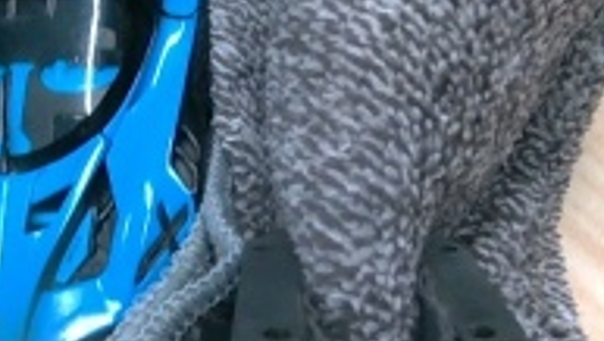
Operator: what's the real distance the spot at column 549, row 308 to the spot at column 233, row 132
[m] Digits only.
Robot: 0.053
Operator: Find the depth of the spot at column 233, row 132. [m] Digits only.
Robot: 0.100
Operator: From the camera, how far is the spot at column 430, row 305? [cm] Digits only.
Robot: 7.7
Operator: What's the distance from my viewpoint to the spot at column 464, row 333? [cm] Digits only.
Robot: 6.9
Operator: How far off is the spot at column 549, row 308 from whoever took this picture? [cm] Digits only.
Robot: 10.0
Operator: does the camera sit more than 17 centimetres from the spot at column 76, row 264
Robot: No.
